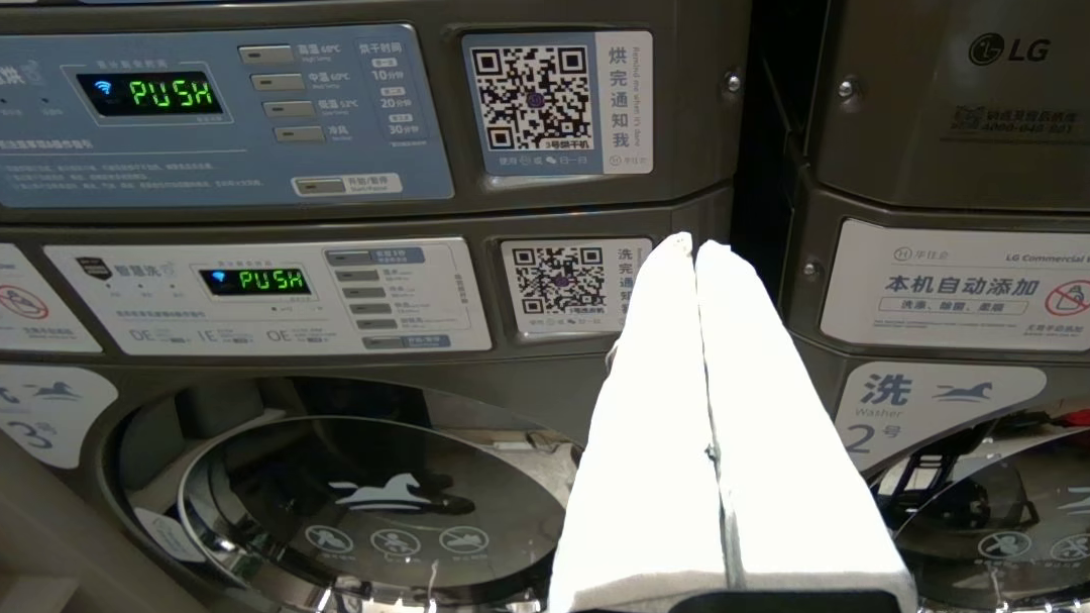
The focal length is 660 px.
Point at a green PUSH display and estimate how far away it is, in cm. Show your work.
Pixel: (170, 93)
Edges: (86, 96), (213, 92)
Apparent size = √((213 - 86)² + (96 - 92)²) = 127 px
True size ≈ 7.1 cm
Distance = focal length × true size / apparent size = 660 × 7.1 / 127 = 36.9 cm
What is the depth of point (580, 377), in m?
0.545
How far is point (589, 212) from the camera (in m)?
0.428
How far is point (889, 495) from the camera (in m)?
0.651
